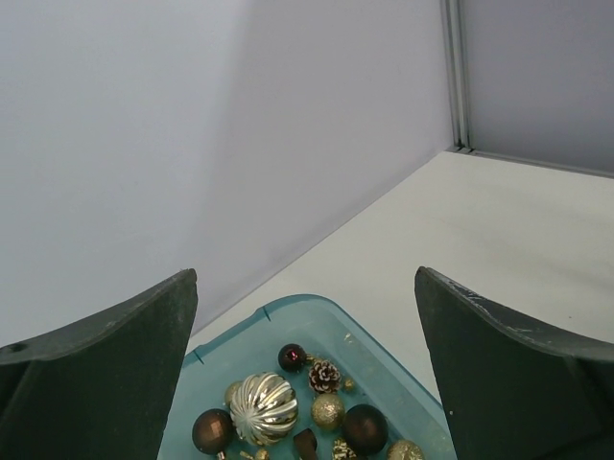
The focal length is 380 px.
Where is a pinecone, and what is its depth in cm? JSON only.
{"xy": [324, 376], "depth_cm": 44.0}
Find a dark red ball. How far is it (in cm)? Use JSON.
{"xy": [293, 356], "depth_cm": 47.8}
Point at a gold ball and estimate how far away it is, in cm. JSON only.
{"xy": [327, 407], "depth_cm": 40.7}
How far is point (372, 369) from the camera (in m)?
0.41
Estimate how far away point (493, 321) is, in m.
0.09
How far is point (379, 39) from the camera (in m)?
0.68
